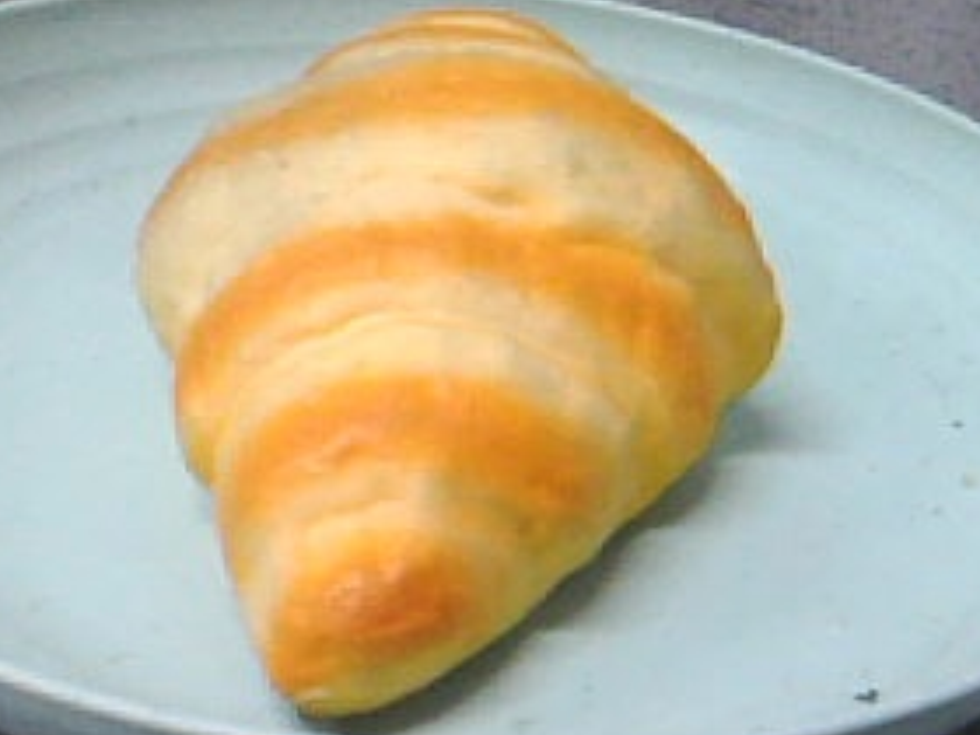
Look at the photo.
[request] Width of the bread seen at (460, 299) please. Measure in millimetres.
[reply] 74 mm wide.
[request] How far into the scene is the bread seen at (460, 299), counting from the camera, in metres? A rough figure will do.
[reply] Roughly 0.19 m.
